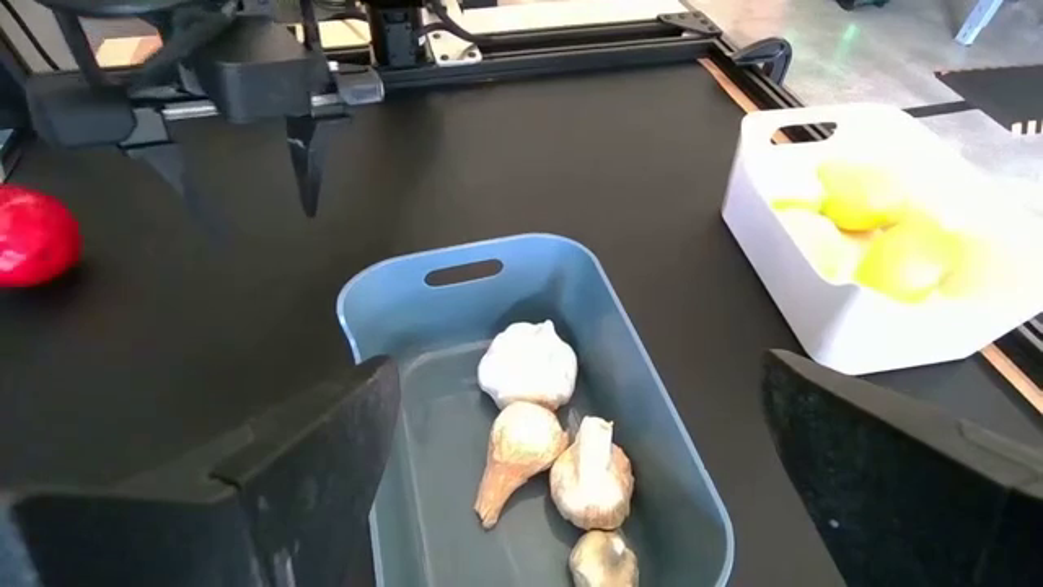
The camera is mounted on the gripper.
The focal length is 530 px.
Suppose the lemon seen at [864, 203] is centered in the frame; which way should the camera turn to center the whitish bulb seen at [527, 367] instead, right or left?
Left

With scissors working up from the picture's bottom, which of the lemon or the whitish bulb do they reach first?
The whitish bulb

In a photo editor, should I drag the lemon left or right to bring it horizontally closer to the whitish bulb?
Left

